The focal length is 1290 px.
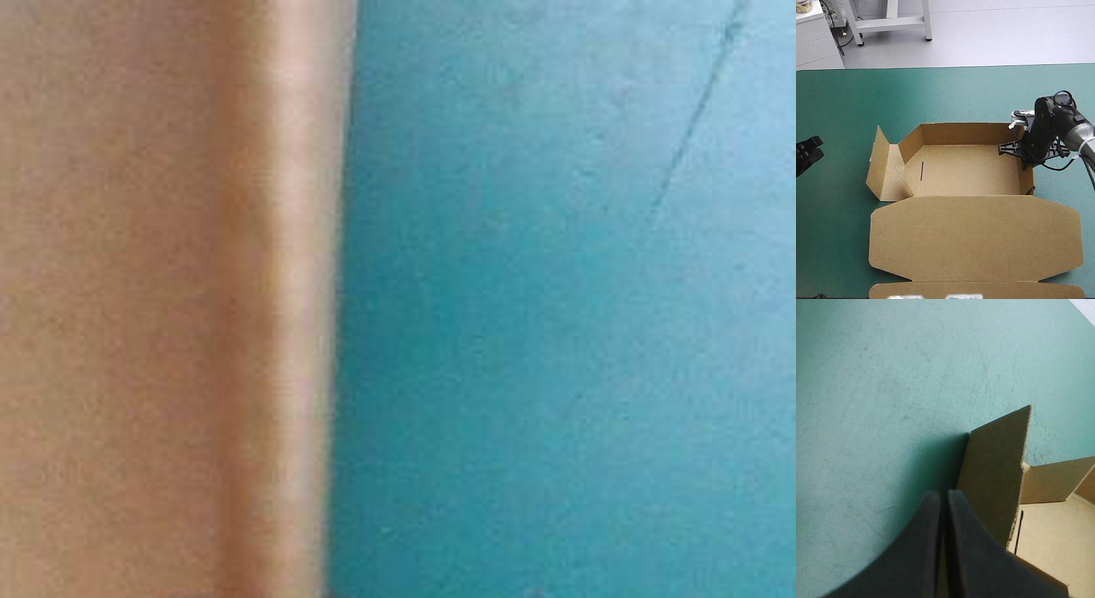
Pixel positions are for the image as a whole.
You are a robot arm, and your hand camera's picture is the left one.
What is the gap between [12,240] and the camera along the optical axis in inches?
6.42

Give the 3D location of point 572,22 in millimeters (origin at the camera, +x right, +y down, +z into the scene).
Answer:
(21, -34, 163)

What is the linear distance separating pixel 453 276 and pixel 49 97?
0.057 meters

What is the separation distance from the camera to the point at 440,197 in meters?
0.169

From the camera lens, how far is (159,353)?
0.551 feet

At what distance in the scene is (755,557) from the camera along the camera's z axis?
0.609 feet

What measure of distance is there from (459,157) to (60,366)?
0.193 ft

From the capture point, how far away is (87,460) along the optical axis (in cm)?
17.2

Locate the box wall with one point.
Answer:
[279, 210]

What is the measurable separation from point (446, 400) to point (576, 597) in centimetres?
3.5

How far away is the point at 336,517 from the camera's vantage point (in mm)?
182

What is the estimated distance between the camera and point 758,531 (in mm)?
185

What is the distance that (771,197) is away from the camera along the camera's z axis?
171 millimetres

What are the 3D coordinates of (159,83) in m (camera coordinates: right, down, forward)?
(-0.029, -0.027, 0.158)
